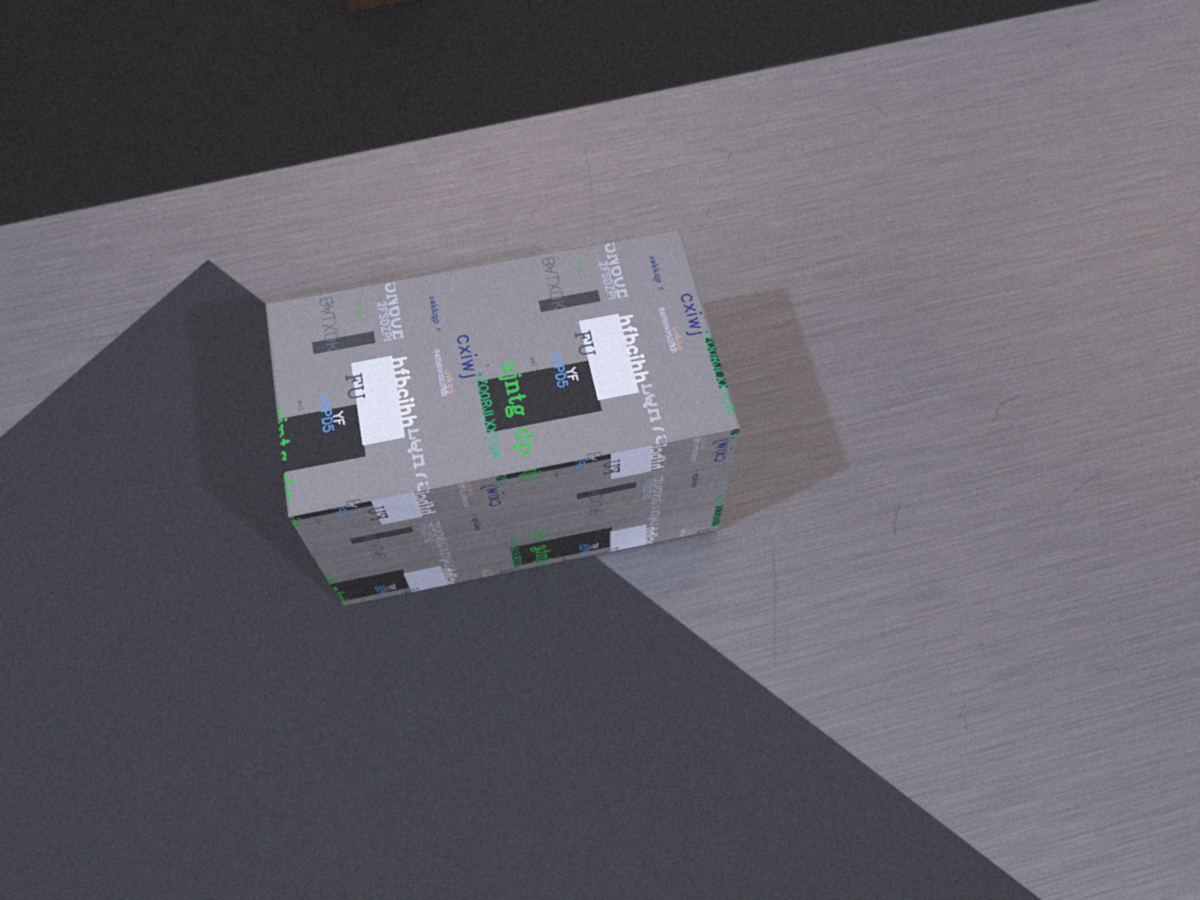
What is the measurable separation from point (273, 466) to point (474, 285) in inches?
4.23

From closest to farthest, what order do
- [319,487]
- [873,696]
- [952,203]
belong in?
1. [319,487]
2. [873,696]
3. [952,203]

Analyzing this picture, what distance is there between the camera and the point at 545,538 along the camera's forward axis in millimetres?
363

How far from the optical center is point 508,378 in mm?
329

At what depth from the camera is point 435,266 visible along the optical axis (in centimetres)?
43.7

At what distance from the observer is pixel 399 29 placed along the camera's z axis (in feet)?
5.346

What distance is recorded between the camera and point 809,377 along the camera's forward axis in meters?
0.415

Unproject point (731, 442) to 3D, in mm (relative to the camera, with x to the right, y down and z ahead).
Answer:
(37, -2, 330)

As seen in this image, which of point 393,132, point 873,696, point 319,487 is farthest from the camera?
point 393,132

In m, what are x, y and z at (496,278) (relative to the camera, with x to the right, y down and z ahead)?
(-0.030, -0.050, 0.344)

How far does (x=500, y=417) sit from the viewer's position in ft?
1.063

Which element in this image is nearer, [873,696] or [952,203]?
[873,696]

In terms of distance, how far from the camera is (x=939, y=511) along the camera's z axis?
39.3cm

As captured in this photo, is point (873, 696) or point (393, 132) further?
point (393, 132)

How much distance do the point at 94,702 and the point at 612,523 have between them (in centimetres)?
16.9

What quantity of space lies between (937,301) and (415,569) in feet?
0.694

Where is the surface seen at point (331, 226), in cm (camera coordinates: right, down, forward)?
(-10.1, -8.4, 44.6)

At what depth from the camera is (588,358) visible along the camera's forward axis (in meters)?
0.332

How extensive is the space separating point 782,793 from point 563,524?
103mm

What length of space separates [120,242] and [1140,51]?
0.411 m

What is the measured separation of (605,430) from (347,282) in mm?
157

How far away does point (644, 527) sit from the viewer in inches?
14.66

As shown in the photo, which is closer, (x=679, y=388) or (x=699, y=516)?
(x=679, y=388)
